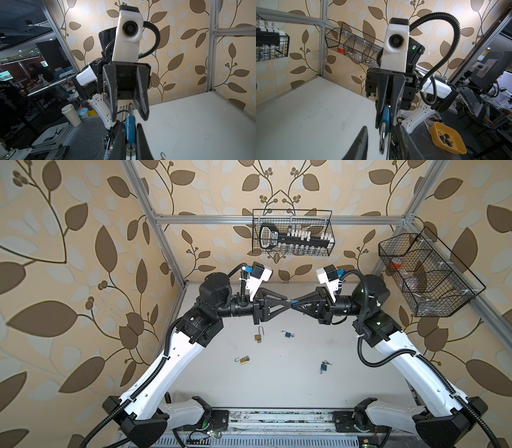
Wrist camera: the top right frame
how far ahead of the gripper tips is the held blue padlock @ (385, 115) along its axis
0.015 metres
